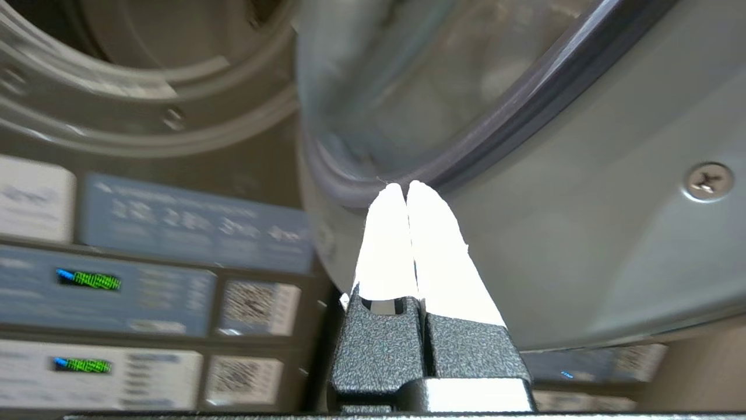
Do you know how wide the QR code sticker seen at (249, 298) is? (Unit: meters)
0.065
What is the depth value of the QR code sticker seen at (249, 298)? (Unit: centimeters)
54.6
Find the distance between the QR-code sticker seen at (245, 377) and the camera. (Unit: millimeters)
591
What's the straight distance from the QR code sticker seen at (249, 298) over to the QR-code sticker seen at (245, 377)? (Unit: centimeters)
14.3
